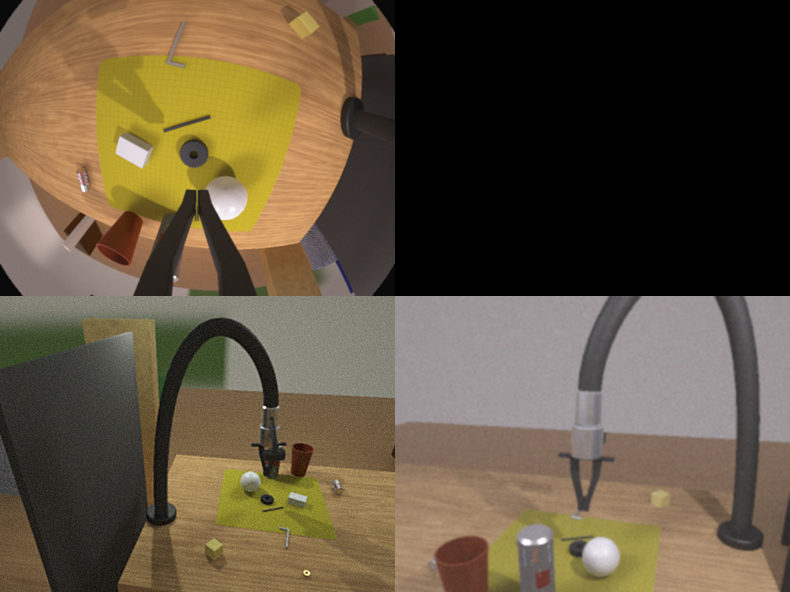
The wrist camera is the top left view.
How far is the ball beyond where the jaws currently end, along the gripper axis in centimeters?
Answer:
3.6 cm
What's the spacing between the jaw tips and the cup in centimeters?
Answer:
19.7 cm
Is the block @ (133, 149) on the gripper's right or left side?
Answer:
Left
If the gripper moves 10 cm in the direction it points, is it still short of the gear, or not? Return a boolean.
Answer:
False
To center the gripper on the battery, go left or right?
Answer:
Left
